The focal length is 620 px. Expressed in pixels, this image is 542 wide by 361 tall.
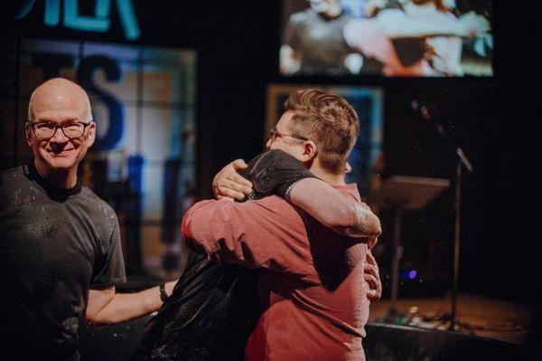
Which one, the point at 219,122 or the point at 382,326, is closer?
the point at 382,326

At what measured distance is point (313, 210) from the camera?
5.10ft

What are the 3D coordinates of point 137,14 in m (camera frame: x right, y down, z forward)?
(-1.31, -1.62, 6.10)

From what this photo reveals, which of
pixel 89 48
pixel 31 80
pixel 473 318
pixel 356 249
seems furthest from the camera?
pixel 89 48

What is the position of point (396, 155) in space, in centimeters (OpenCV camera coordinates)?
(140, -28, 697)

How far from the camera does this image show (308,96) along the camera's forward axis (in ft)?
5.97

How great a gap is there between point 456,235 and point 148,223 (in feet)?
11.6

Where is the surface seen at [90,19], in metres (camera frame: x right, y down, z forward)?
(-1.70, -1.52, 5.88)

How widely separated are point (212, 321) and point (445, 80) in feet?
16.8

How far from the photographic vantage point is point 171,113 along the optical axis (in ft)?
26.0

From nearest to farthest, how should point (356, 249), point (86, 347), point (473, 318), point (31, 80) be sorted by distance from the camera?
1. point (356, 249)
2. point (86, 347)
3. point (31, 80)
4. point (473, 318)

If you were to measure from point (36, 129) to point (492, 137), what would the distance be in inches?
205

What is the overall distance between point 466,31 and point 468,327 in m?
2.97

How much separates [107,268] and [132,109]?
512 cm

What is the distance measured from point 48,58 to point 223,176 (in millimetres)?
2630

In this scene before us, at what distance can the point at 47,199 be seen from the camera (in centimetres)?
188

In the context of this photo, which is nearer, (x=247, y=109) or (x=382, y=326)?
(x=382, y=326)

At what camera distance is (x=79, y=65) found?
4.75 metres

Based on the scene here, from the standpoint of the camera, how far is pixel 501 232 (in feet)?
20.4

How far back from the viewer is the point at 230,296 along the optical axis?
5.65 feet

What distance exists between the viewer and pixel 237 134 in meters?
6.57

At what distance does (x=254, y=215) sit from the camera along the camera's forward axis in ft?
5.27

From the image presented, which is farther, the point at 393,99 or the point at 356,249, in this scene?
the point at 393,99
